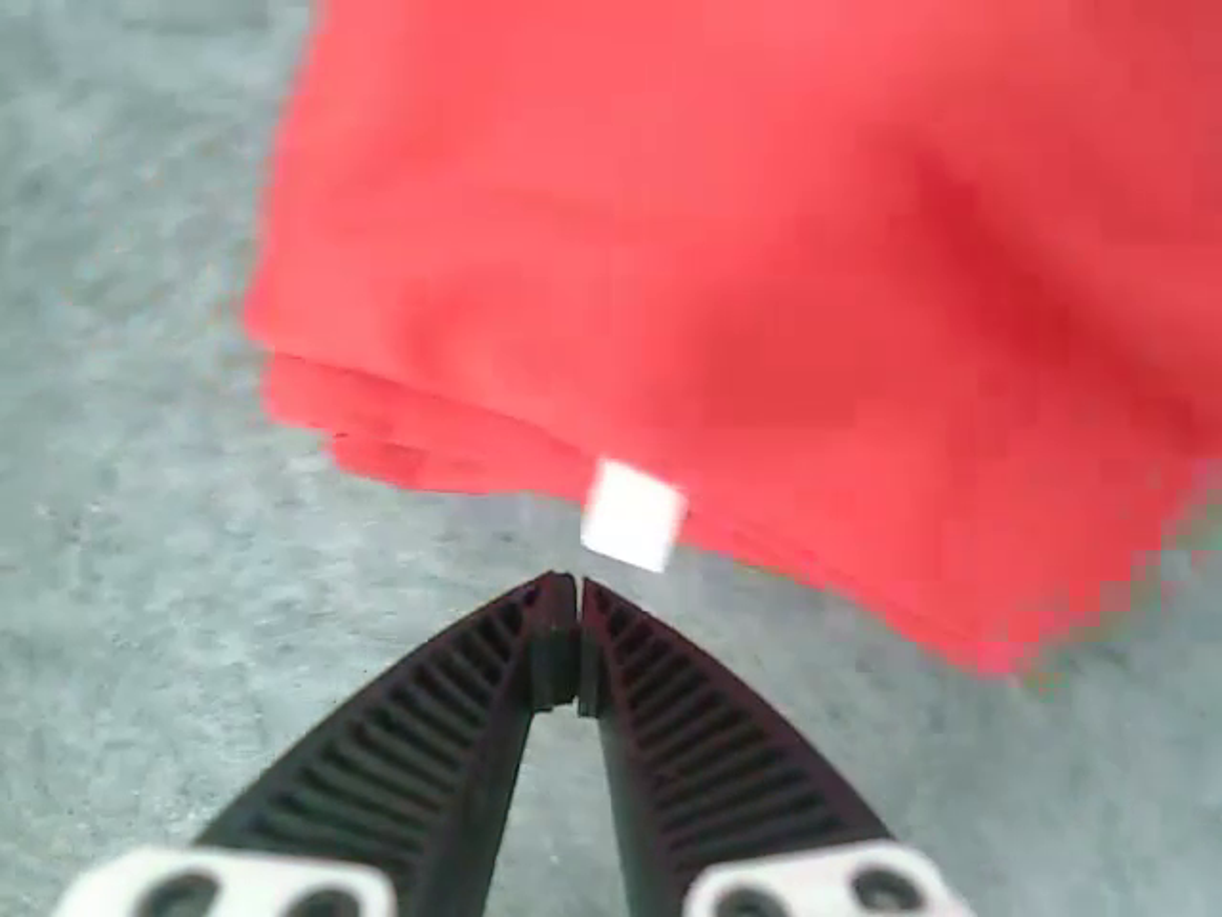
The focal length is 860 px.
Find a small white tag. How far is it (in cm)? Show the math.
Location: (631, 511)
Edge pixels: (617, 558), (646, 475)
Span in pixels = √((646 − 617)² + (558 − 475)²) = 88 px
Actual span ≈ 1.8 cm
Distance = focal length × actual span ÷ span in pixels = 860 × 1.8 ÷ 88 = 17.6 cm
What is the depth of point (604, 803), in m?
0.21
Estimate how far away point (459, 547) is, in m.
0.19
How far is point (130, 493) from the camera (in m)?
0.18
